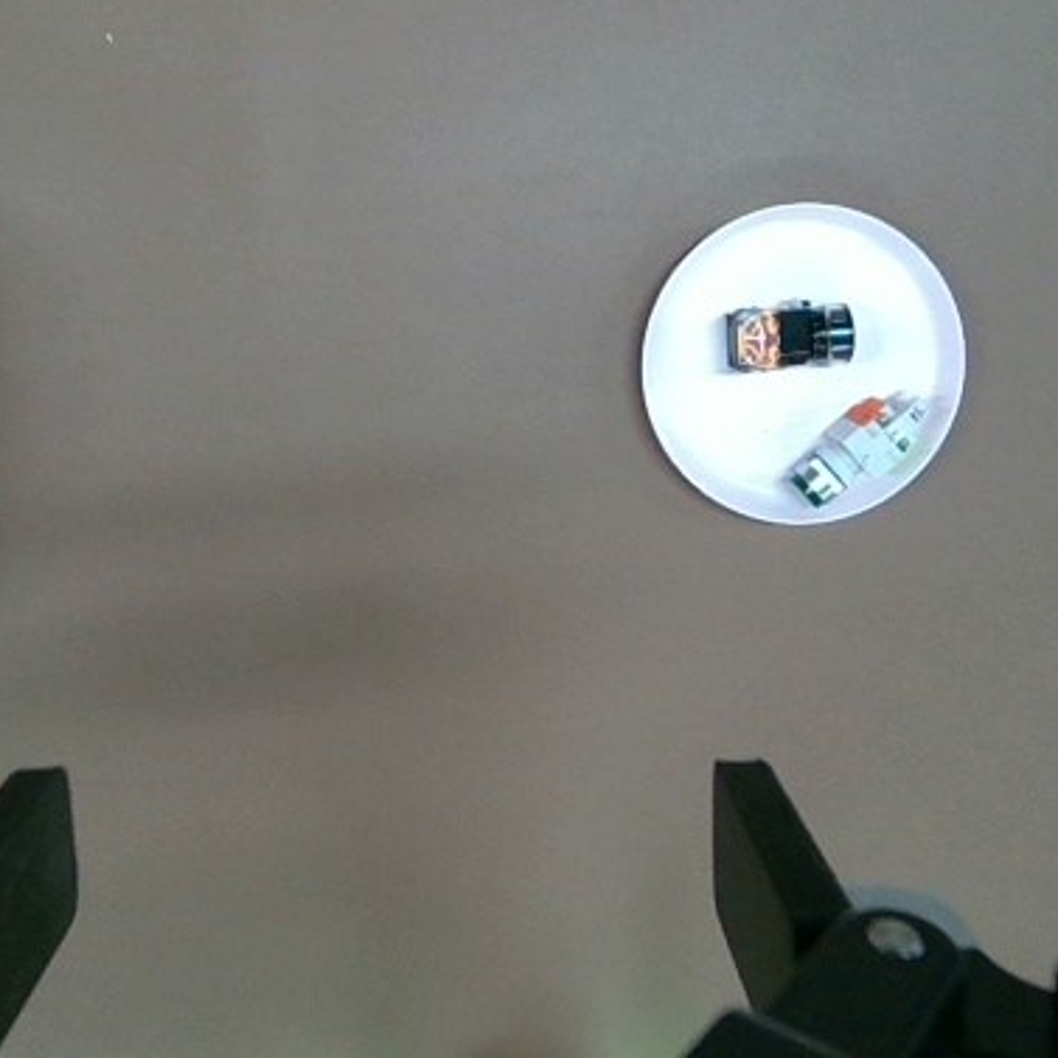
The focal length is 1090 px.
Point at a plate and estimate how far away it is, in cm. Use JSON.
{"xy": [733, 433], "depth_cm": 63.6}
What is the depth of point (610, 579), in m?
0.65
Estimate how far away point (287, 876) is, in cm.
67.3
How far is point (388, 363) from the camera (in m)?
0.64
